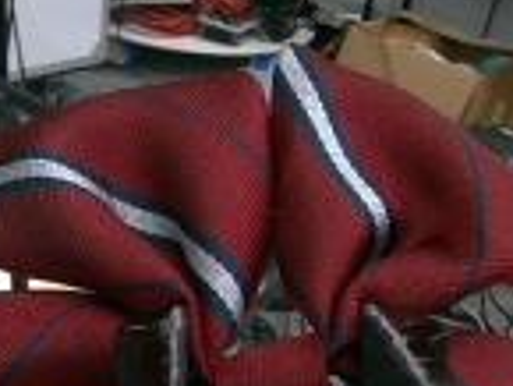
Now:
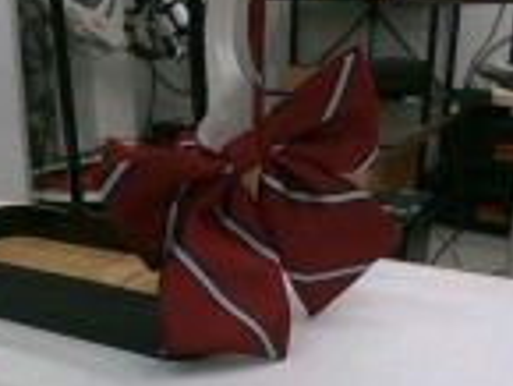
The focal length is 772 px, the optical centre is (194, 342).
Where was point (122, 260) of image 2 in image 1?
out of view
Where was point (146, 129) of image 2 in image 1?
out of view
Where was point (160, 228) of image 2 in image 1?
out of view
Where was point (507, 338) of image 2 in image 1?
out of view
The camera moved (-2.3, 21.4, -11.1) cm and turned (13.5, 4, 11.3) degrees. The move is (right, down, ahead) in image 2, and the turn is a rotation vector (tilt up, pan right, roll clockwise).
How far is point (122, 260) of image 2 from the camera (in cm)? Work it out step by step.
Match in image 1: out of view, so can't triangulate
Estimated depth ≈ 44.2 cm
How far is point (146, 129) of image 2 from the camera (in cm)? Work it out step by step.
Match in image 1: out of view, so can't triangulate
Estimated depth ≈ 347.3 cm
